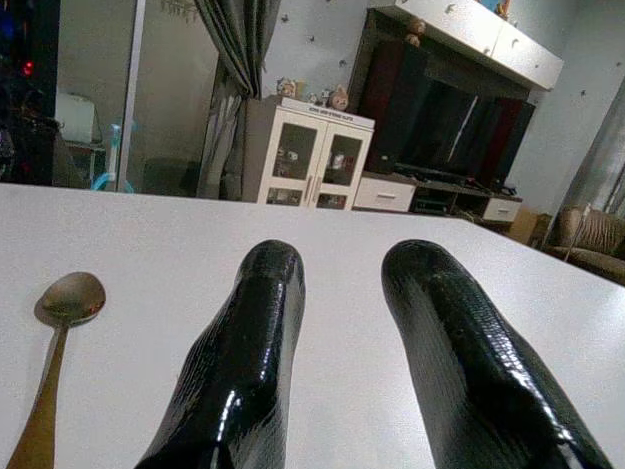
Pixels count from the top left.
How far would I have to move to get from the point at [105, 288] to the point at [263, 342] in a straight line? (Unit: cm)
About 31.1cm apart.
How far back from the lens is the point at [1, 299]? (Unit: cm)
Roughly 28.3cm.
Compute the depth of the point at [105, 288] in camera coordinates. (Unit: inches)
Somewhere near 12.9in.
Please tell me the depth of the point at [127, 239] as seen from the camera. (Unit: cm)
Around 43.5cm.
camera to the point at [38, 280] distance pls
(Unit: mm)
Maybe 317mm.
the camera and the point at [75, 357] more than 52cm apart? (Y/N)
N
